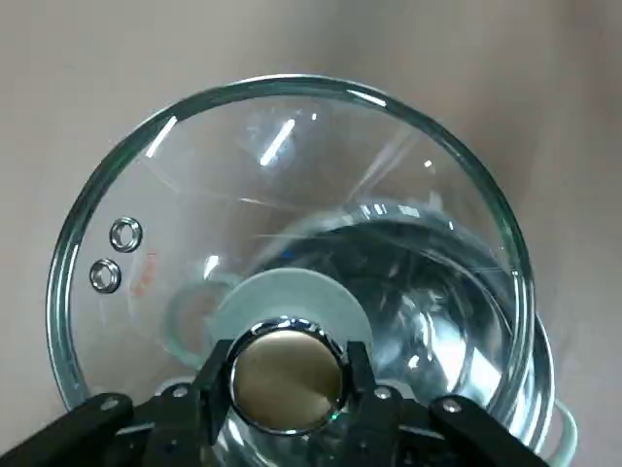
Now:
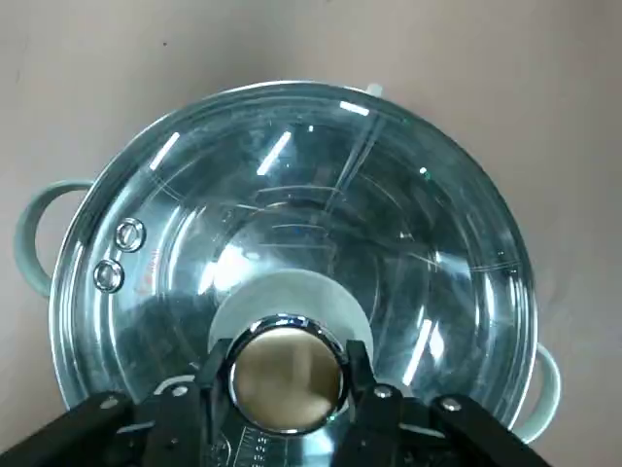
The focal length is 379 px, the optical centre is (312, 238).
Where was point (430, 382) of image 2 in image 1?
hidden
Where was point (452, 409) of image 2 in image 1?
on the gripper
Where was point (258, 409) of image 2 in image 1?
moved
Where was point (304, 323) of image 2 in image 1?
moved
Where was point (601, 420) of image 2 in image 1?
[601, 444]
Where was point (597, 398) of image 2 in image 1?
[599, 426]
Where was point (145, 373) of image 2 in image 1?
hidden
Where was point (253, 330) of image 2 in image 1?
moved
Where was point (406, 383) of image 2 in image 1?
hidden
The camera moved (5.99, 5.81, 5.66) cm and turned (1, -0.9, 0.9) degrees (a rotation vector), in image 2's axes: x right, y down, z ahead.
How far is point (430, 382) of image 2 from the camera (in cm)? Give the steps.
Same point in image 1: hidden, so can't triangulate
Depth by eye ≈ 19.5 cm
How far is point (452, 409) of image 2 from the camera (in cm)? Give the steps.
Same point in image 1: it moves with the camera, so can't triangulate
Depth by eye ≈ 9.9 cm
